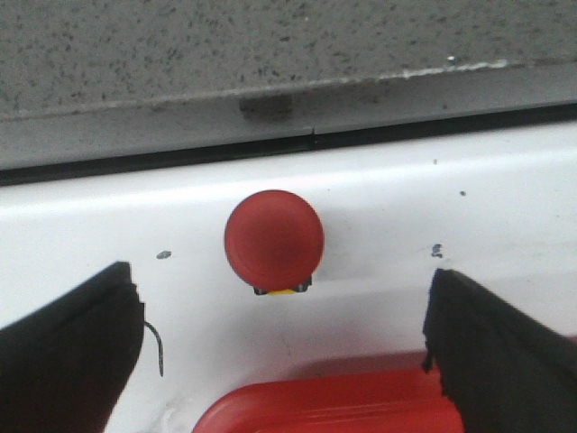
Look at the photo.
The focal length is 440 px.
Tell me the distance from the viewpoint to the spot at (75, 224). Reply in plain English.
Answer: The depth of the spot at (75, 224) is 24.8 centimeters.
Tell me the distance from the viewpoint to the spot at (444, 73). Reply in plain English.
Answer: The depth of the spot at (444, 73) is 16.2 centimeters.
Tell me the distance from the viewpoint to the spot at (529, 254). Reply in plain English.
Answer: The depth of the spot at (529, 254) is 23.5 centimeters.
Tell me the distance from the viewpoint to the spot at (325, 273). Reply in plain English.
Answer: The depth of the spot at (325, 273) is 23.3 centimeters.
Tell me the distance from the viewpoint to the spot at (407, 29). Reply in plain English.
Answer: The depth of the spot at (407, 29) is 16.6 centimeters.
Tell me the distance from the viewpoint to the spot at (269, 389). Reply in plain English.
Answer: The depth of the spot at (269, 389) is 19.5 centimeters.
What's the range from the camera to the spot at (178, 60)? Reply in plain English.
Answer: The distance between the camera and the spot at (178, 60) comes out to 16.5 centimeters.
